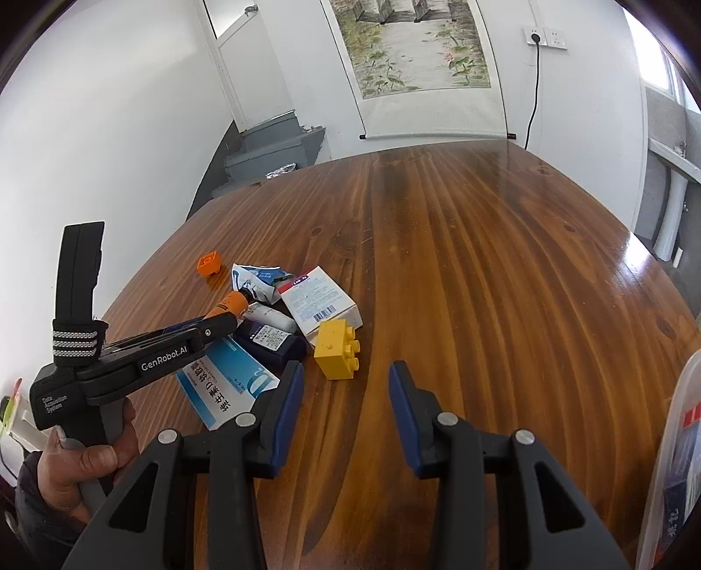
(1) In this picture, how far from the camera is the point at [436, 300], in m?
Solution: 0.22
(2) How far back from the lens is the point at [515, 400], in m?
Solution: 0.14
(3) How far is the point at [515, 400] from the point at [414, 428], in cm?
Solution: 11
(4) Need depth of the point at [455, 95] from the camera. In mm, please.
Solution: 826
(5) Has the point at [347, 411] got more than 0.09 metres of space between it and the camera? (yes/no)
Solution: Yes
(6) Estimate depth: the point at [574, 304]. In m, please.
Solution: 0.17
